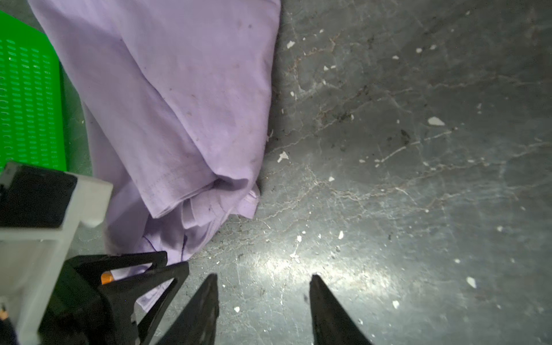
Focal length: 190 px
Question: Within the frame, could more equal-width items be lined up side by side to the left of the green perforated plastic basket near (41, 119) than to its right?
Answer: no

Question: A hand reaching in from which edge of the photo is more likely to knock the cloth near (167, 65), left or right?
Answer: left

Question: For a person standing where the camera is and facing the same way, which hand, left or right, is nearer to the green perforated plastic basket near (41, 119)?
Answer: left

